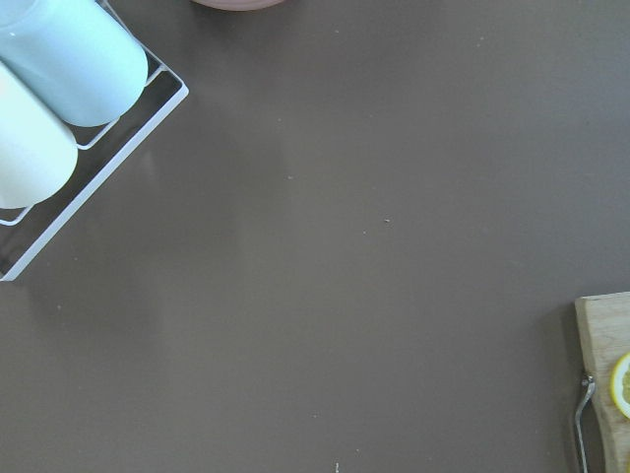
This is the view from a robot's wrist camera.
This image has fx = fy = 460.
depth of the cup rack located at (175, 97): 400 mm
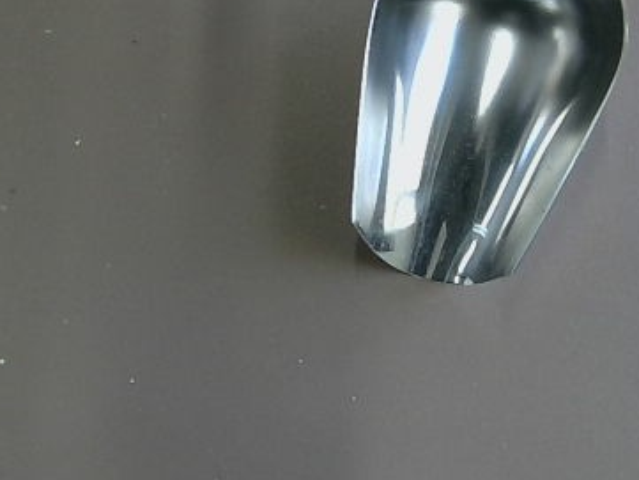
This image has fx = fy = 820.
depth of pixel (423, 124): 317 mm
